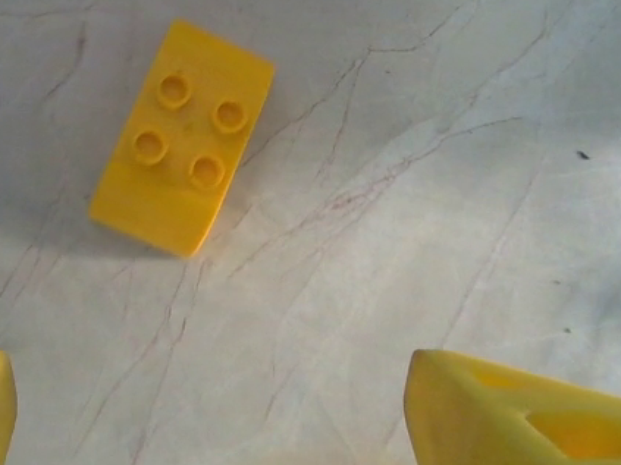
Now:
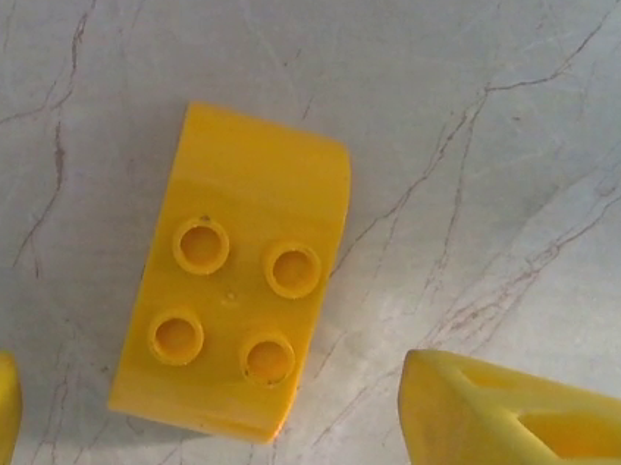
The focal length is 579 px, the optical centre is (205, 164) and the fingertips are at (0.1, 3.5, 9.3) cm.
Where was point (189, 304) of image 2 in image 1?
[159, 126]
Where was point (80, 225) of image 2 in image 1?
[87, 90]
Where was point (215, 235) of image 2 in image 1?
[182, 85]
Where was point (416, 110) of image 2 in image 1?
[322, 55]
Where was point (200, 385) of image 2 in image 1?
[157, 186]
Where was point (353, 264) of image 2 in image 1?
[269, 151]
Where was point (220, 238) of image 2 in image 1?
[186, 86]
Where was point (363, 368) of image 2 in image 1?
[269, 226]
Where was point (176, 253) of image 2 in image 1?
[157, 90]
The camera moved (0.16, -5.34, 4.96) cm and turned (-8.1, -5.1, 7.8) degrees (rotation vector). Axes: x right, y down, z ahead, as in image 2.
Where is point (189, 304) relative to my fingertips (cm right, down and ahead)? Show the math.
In image 1: (159, 126)
Lens distortion: small
Corrected for the turn = (159, 126) rotated by (8.1, 5.1, -7.8) degrees = (200, 46)
Disparity in y = 46 - 304 = -258 px
Pixels from centre = 46 - 164 = -118 px
Depth = (focal length * move down - pixels from centre * move ahead) / disparity = (579 * (-5.34) - (-118) * 4.96) / (-258) = (-3091.86 - (-585.28)) / (-258) = -2506.58 / (-258) = 9.7 cm
Right of the camera = (x - centre x) * depth / focal length = (189 - 205) * 9.7 / 579 = -0.3 cm
Down from the camera = (y - centre y) * depth / focal length = (304 - 164) * 9.7 / 579 = 2.3 cm
Offset = (right, down, depth) - fingertips = (-0.3, 2.3, 9.7) - (0.1, 3.5, 9.3) = (-0.4, -1.2, 0.4) cm
Would closing now pinch that exact spot? maybe
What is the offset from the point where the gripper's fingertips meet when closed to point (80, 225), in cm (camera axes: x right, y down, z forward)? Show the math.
In image 1: (87, 90)
Lens distortion: small
Corrected for the turn = (87, 90) rotated by (8.1, 5.1, -7.8) degrees = (123, 20)
Disparity in y = 20 - 225 = -205 px
Pixels from centre = 20 - 164 = -144 px
Depth = (focal length * move down - pixels from centre * move ahead) / disparity = (579 * (-5.34) - (-144) * 4.96) / (-205) = (-3091.86 - (-714.24)) / (-205) = -2377.62 / (-205) = 11.6 cm
Right of the camera = (x - centre x) * depth / focal length = (80 - 205) * 11.6 / 579 = -2.5 cm
Down from the camera = (y - centre y) * depth / focal length = (225 - 164) * 11.6 / 579 = 1.2 cm
Offset = (right, down, depth) - fingertips = (-2.5, 1.2, 11.6) - (0.1, 3.5, 9.3) = (-2.6, -2.3, 2.3) cm
Would closing now pinch that exact spot? no
